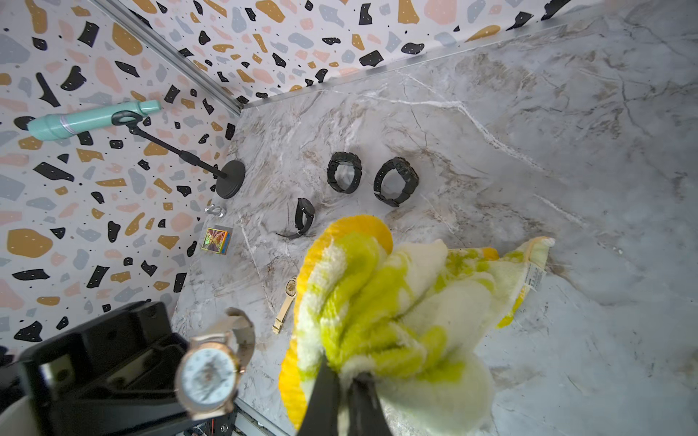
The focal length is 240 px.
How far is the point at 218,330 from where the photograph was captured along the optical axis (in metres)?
0.136

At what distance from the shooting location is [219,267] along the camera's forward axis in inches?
25.68

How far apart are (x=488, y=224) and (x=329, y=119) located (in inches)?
16.58

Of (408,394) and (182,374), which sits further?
(182,374)

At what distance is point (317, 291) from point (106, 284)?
81.5cm

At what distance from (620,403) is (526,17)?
21.50 inches

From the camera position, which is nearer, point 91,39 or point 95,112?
point 95,112

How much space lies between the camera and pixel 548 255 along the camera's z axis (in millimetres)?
319

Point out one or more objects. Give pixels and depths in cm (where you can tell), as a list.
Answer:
- bunched yellow-green cloth (396, 301)
- dial (208, 379): 12.7 cm

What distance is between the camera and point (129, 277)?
0.666 m

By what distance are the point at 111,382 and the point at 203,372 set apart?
0.069 metres

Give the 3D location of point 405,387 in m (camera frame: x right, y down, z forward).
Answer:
(0.023, 0.060, 0.091)

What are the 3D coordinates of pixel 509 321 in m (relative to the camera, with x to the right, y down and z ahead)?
(0.215, 0.128, 0.317)

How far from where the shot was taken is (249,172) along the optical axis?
71.1 centimetres

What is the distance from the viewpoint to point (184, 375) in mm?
126

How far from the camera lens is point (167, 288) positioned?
2.446 feet

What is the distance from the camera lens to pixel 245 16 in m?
0.563

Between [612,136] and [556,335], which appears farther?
[612,136]
